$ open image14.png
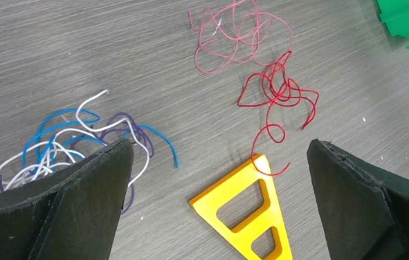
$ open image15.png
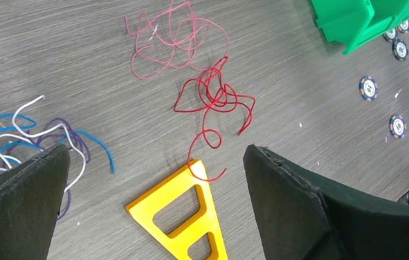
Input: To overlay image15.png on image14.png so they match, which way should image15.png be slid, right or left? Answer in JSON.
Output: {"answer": "right"}
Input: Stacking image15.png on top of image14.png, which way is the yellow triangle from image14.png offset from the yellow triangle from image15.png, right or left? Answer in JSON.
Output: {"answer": "right"}
